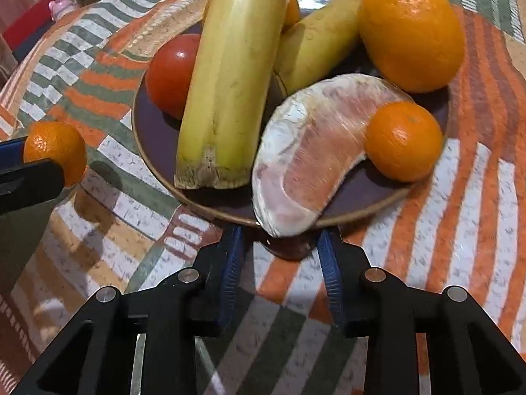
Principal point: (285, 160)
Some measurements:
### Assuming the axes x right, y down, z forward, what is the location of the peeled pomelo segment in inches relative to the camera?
(0.6, -0.3, 4.5)

